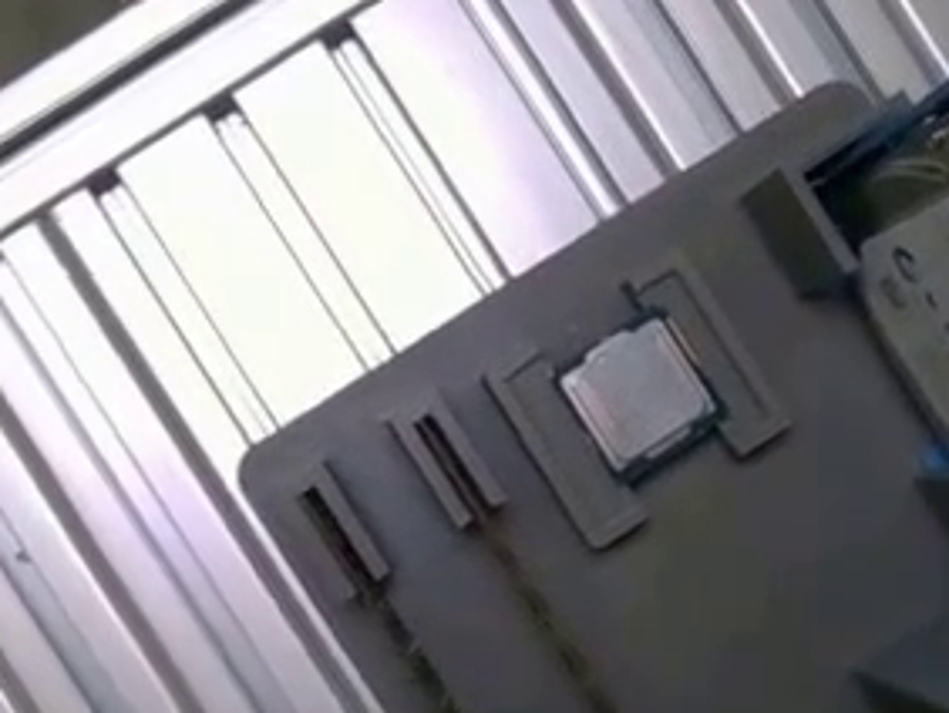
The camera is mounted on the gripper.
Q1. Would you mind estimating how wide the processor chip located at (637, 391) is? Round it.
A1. Roughly 3 cm.

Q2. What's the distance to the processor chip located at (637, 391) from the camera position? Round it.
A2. It's 36 cm away.

